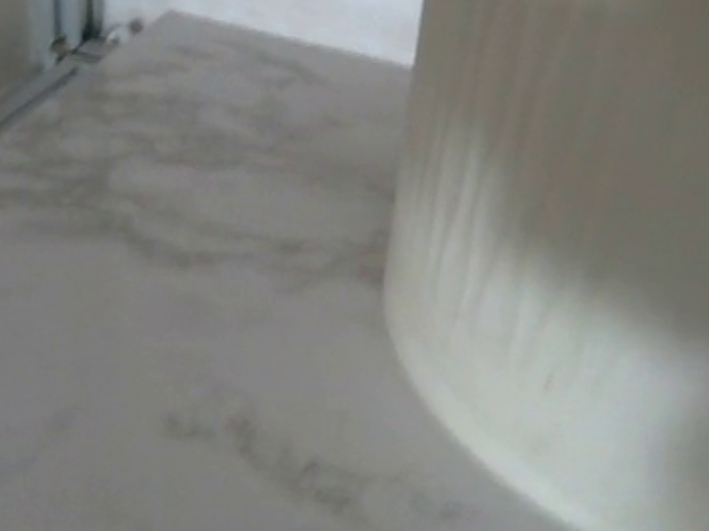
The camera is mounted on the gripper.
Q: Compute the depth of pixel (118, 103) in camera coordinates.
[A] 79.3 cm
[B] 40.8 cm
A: B
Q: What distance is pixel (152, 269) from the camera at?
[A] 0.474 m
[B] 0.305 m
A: B
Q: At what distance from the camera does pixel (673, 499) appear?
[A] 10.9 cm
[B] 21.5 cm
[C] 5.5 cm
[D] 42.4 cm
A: B
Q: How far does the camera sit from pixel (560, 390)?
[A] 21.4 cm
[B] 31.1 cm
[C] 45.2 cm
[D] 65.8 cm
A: A
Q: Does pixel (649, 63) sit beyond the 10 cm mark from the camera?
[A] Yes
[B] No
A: A
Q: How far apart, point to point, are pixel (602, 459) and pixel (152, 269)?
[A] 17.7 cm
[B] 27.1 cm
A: A
